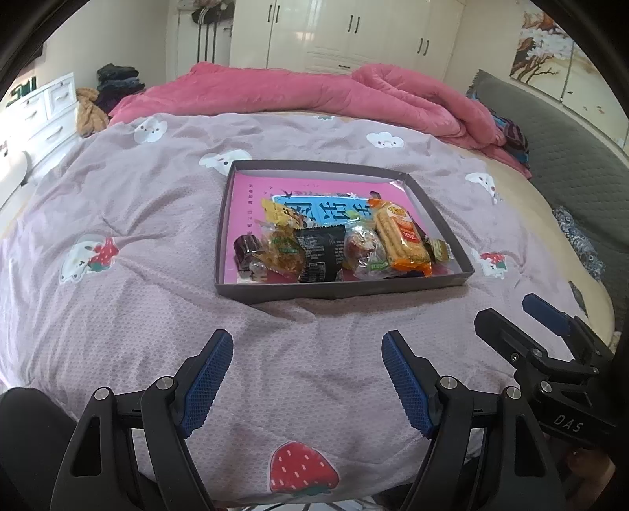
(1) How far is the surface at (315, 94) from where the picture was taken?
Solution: 0.631 m
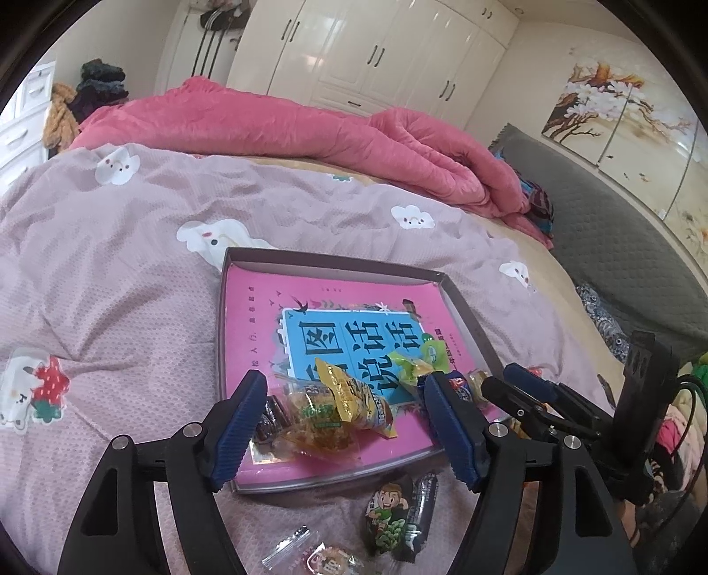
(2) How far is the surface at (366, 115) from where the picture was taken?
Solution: 2.188 m
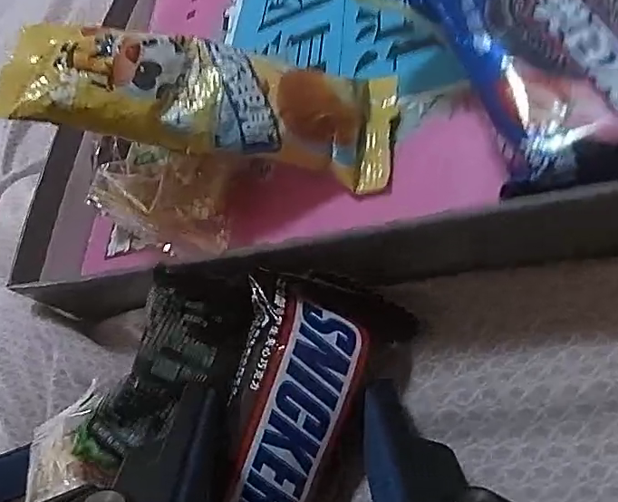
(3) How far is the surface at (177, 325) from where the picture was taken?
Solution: 0.123 m
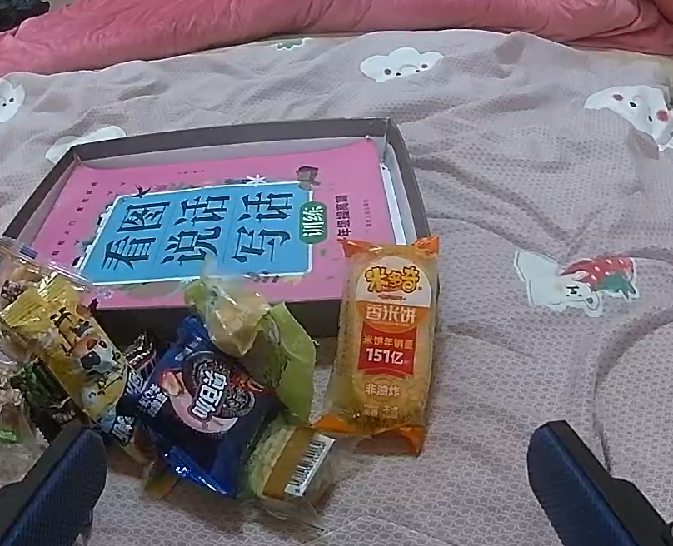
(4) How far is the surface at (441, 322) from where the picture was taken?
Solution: 0.284 m
